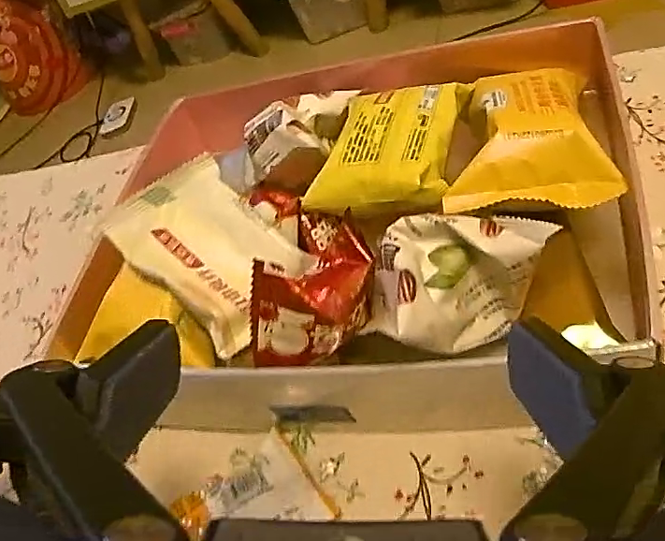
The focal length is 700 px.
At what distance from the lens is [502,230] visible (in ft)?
0.767

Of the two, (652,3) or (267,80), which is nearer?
(267,80)

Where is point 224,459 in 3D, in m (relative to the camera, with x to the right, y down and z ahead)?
(-0.045, 0.080, 0.283)

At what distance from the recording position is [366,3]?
1.087 metres

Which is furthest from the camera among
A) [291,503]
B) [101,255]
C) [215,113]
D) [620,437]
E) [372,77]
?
[215,113]

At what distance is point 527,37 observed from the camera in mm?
329

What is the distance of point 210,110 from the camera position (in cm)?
40.6

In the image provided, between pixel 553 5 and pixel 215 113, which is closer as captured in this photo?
pixel 215 113

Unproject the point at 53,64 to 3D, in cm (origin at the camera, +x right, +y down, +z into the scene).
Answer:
(-58.4, -41.4, 132.1)

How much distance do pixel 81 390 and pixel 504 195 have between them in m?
0.196

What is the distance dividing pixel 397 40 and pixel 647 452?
42.28 inches

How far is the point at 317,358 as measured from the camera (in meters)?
0.261

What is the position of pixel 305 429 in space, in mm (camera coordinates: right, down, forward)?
(-11, 63, 271)

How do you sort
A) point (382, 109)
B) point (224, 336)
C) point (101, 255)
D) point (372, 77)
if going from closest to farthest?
point (224, 336)
point (382, 109)
point (101, 255)
point (372, 77)

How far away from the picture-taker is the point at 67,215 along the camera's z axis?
454 mm

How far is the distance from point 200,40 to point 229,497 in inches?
43.22

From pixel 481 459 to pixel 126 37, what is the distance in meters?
1.141

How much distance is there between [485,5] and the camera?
103.9cm

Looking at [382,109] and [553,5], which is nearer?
[382,109]

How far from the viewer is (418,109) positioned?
0.986 ft

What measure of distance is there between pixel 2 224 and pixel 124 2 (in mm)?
795

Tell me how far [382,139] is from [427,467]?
13.5 cm

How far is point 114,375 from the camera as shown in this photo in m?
0.111
